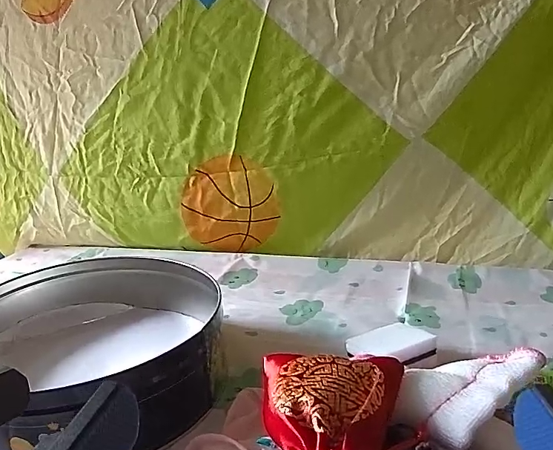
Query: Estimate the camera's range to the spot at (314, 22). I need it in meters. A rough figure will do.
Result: About 0.52 metres.
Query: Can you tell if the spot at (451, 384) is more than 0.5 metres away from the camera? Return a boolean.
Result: False
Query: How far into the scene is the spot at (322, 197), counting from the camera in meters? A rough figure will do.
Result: About 0.59 metres.
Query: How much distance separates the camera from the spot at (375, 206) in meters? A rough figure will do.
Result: About 0.58 metres.
